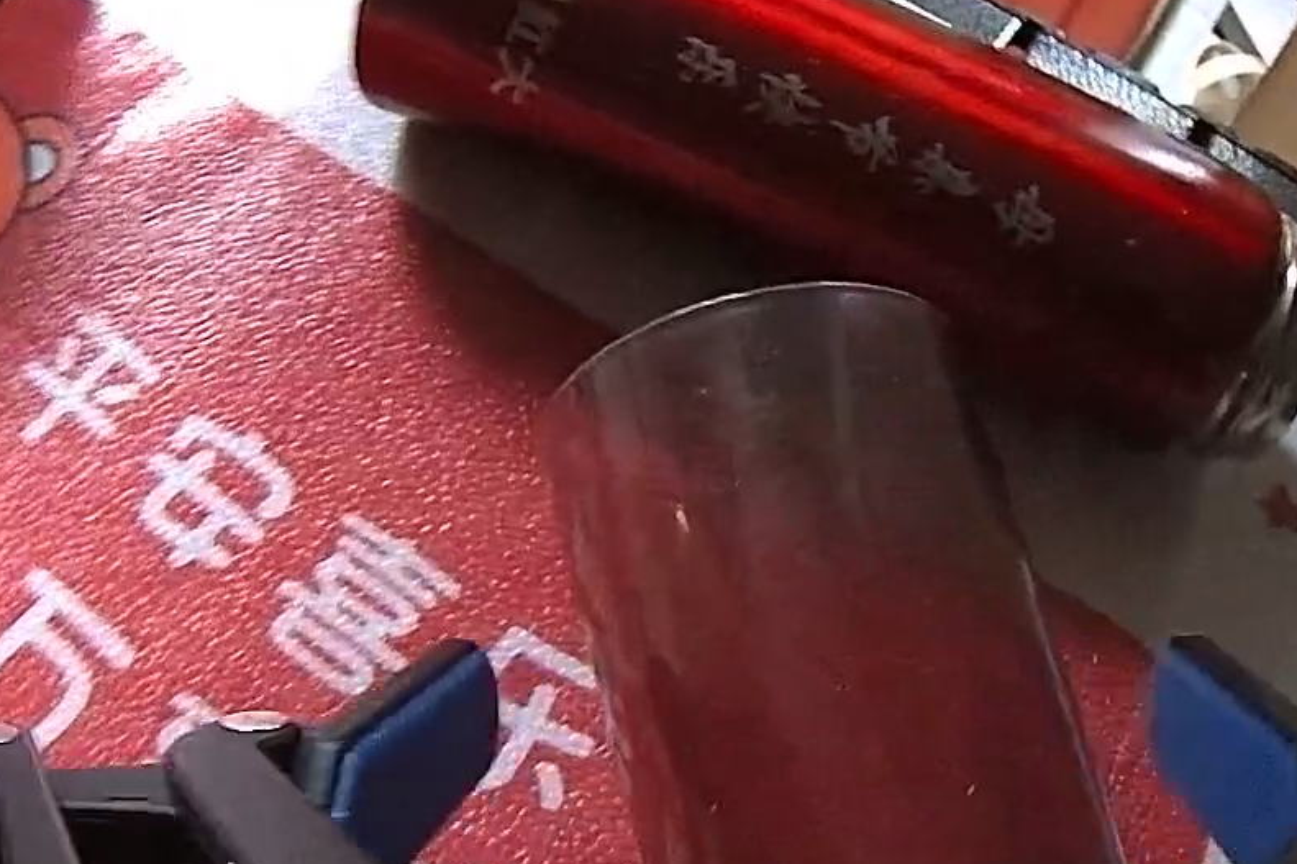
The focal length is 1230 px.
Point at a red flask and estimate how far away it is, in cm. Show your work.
Location: (833, 118)
Edge pixels: (808, 253), (911, 14)
Span in the image = √((911 − 808)² + (253 − 14)²) = 260 px
True span ≈ 4.9 cm
Distance from the camera = focal length × true span / span in the image = 1230 × 4.9 / 260 = 23.2 cm
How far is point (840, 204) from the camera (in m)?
0.217
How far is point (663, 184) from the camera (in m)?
0.225
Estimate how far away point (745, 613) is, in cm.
13.6
